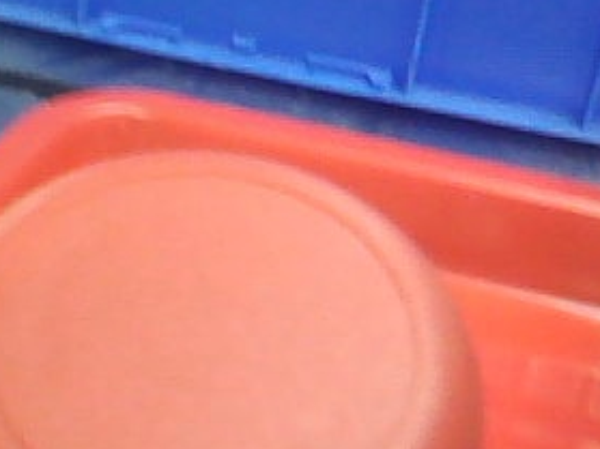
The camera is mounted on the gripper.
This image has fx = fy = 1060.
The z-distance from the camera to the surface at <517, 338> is 30.5 centimeters.
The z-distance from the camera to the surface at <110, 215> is 8.3 centimeters.
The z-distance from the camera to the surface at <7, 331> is 7.4 centimeters.
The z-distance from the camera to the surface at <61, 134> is 31.2 centimeters.
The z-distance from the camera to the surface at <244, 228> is 8.4 centimeters.
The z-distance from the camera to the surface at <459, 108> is 39.4 centimeters.
